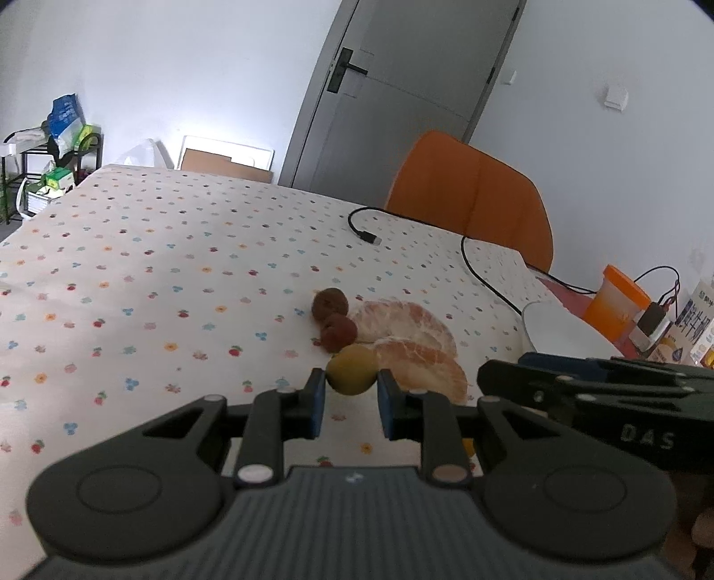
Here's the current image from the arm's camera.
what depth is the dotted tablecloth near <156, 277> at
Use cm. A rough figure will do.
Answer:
21
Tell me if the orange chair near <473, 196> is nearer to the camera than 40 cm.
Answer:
No.
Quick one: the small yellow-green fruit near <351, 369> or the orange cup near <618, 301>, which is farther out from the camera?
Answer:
orange cup
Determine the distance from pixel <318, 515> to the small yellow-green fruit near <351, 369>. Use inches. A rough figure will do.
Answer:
4
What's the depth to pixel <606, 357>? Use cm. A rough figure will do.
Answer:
31
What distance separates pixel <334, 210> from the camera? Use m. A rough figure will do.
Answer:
0.43
